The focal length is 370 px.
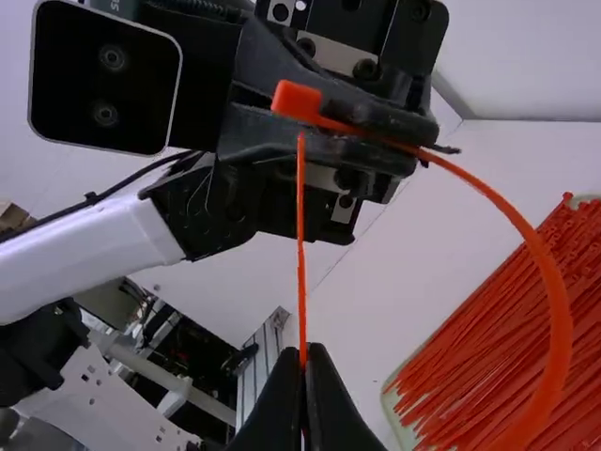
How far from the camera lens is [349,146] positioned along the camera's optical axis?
0.06 m

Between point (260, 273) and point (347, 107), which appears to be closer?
point (347, 107)

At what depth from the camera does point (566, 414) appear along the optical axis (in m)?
0.32

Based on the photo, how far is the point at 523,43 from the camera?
1.768ft

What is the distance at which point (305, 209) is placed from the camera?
0.15 metres

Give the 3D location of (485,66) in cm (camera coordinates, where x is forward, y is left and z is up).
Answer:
(65.7, -33.0, 29.5)

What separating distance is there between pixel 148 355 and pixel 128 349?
0.68m

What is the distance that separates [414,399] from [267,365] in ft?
1.22

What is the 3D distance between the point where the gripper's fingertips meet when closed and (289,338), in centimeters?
76.8

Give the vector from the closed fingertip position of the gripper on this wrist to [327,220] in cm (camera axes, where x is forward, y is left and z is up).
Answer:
(6.5, -1.0, 3.9)

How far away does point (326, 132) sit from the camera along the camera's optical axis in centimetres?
6.9

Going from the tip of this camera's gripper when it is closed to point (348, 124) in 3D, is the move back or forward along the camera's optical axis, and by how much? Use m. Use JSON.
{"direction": "back", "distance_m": 0.030}

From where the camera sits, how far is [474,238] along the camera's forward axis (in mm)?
567

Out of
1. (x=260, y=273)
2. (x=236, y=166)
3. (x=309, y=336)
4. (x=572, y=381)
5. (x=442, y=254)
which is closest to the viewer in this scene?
(x=236, y=166)

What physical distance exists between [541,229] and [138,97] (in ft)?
1.62

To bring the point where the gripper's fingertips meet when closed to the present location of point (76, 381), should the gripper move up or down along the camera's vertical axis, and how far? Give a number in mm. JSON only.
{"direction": "down", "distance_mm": 104}

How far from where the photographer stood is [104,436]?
353mm

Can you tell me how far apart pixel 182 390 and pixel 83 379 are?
86.2 centimetres

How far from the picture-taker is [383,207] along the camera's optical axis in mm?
863

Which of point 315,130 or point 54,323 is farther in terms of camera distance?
point 54,323

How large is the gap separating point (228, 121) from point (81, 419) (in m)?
0.35

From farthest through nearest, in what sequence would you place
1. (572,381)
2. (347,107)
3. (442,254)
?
(442,254) > (572,381) > (347,107)

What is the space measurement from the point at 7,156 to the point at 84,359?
1.981ft

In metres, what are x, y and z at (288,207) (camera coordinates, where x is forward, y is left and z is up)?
(0.151, 0.005, 0.009)

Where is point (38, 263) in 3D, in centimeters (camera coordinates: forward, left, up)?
(26.0, 18.8, -2.4)

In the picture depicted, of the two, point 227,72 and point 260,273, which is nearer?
point 227,72

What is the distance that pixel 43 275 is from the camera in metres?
0.26
